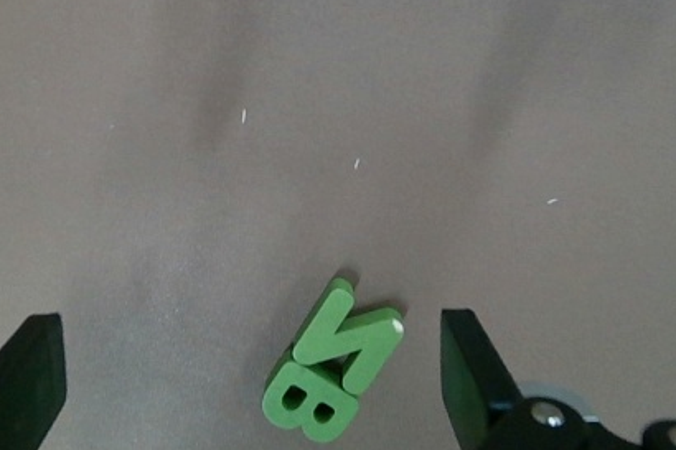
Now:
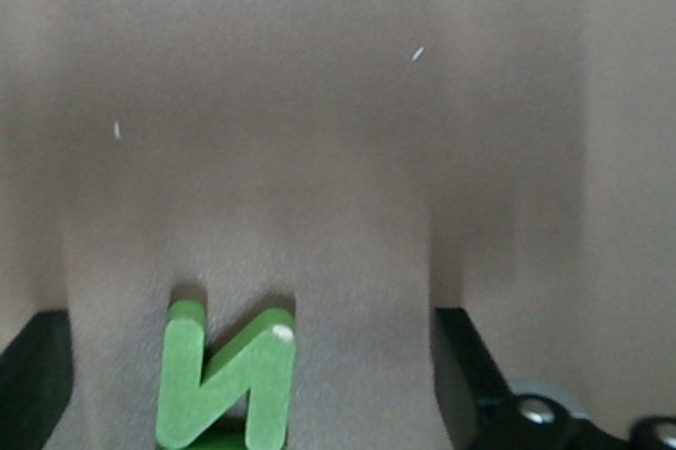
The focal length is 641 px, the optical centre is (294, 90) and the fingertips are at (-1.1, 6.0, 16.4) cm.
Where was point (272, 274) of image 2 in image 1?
[401, 287]
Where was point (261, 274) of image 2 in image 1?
[394, 284]
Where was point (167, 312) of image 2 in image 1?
[330, 281]
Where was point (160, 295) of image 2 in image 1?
[332, 269]
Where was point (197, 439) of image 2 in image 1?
[315, 364]
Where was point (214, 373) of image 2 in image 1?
[345, 330]
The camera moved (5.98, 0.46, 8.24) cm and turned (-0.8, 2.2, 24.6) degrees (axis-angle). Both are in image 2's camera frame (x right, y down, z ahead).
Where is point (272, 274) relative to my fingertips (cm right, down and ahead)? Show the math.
In image 1: (401, 287)
Lens distortion: small
With the camera's turn undone = (401, 287) rotated by (0.8, -2.2, -24.6) degrees = (446, 220)
Shift in x = 446 - 272 = 174 px
Pixels from centre = 446 - 294 = 152 px
Depth = (focal length · move right - pixels from centre · move ahead) / shift = (641 · 5.98 - 152 · 8.24) / 174 = (3833.18 - 1252.48) / 174 = 2580.7 / 174 = 14.8 cm
Right of the camera = (x - centre x) · depth / focal length = (272 - 294) · 14.8 / 641 = -0.5 cm
Down from the camera = (y - centre y) · depth / focal length = (274 - 90) · 14.8 / 641 = 4.2 cm
From the fingertips = (right, down, depth) - fingertips = (-0.5, 4.2, 14.8) - (-1.1, 6.0, 16.4) = (0.6, -1.8, -1.6) cm
Between the fingers? no
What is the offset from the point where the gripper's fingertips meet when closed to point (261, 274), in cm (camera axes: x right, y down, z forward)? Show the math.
In image 1: (394, 284)
Lens distortion: small
With the camera's turn undone = (394, 284) rotated by (0.8, -2.2, -24.6) degrees = (438, 220)
Shift in x = 438 - 261 = 177 px
Pixels from centre = 438 - 294 = 144 px
Depth = (focal length · move right - pixels from centre · move ahead) / shift = (641 · 5.98 - 144 · 8.24) / 177 = (3833.18 - 1186.56) / 177 = 2646.62 / 177 = 15.0 cm
Right of the camera = (x - centre x) · depth / focal length = (261 - 294) · 15.0 / 641 = -0.8 cm
Down from the camera = (y - centre y) · depth / focal length = (274 - 90) · 15.0 / 641 = 4.3 cm
From the fingertips = (right, down, depth) - fingertips = (-0.8, 4.3, 15.0) - (-1.1, 6.0, 16.4) = (0.3, -1.7, -1.4) cm
Between the fingers? no
